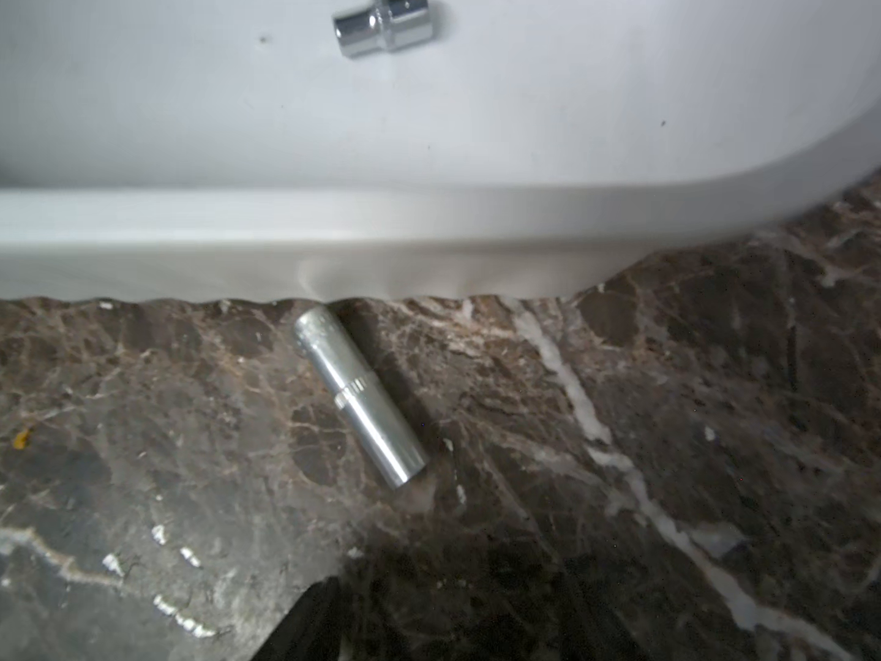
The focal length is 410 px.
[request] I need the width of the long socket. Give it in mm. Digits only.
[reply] 12
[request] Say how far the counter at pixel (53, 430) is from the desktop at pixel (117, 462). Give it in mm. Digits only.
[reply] 19
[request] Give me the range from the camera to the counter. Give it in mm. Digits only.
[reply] 107
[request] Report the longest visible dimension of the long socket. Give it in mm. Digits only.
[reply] 47
